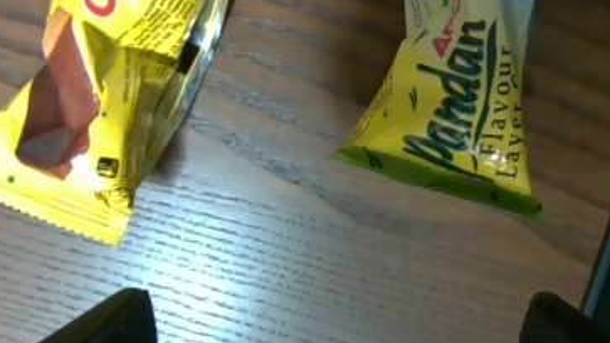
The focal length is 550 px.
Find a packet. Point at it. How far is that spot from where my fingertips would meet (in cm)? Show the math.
Where the fingertips would meet: at (327, 320), depth ~ 9.5 cm
Packet: at (69, 145), depth ~ 14.9 cm
Forward = object depth - fingertip depth = 14.9 - 9.5 = 5.4 cm
Right of the fingertips ~ -7.1 cm
Down from the fingertips ~ -2.9 cm
Straight-line distance = sqrt(forward**2 + right**2 + down**2) = sqrt(5.4**2 + (-7.1)**2 + (-2.9)**2) = 9.4 cm
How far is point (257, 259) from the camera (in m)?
0.18
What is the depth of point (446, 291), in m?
0.18
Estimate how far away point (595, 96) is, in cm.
17.1
